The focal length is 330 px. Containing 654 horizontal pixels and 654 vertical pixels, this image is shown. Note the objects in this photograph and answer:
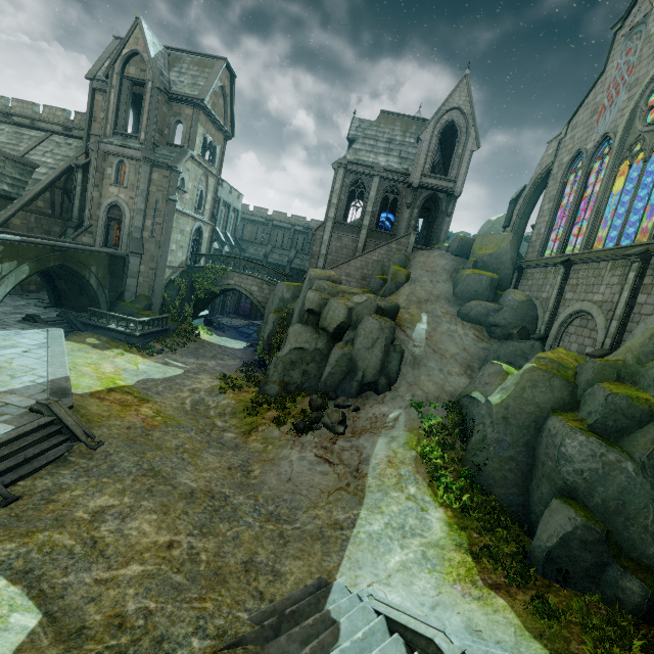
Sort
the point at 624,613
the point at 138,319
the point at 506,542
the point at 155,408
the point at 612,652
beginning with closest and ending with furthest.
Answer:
the point at 612,652 < the point at 624,613 < the point at 506,542 < the point at 155,408 < the point at 138,319

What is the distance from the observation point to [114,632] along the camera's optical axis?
6133mm

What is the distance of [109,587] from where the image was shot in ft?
23.1

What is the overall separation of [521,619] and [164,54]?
38.9 metres

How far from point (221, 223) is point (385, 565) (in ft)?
132

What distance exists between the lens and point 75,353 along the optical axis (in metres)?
19.2

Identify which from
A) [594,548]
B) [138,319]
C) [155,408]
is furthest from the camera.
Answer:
[138,319]

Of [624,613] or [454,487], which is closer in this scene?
[624,613]

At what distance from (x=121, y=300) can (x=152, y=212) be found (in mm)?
7487

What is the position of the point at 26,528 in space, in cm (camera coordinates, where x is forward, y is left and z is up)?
(756, 696, -467)

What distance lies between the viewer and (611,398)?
9.40m

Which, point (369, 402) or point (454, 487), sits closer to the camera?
point (454, 487)

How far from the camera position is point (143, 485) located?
1004 cm

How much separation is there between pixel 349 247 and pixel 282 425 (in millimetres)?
20425

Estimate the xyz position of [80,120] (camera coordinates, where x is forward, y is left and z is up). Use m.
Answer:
(28.89, 21.80, 18.28)

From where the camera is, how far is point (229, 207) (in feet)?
138

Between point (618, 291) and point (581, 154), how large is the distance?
1126 centimetres

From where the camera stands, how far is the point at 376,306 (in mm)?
16922

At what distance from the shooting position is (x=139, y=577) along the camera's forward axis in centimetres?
739

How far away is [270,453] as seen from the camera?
13.8 metres

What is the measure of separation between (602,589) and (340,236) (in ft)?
92.2

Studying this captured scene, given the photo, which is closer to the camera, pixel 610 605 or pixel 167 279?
pixel 610 605

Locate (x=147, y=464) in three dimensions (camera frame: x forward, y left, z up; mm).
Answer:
(11070, 6071, -4653)
